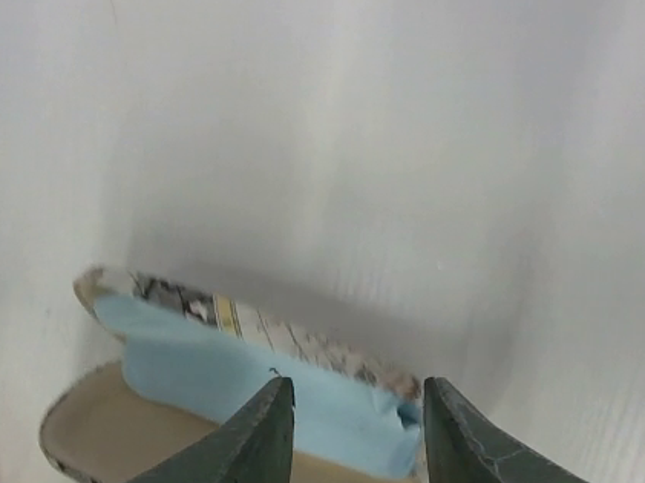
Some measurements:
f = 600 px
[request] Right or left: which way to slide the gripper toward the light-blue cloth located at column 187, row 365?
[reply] For the light-blue cloth located at column 187, row 365, it's left.
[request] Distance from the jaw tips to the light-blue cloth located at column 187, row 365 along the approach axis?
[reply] 60mm forward.
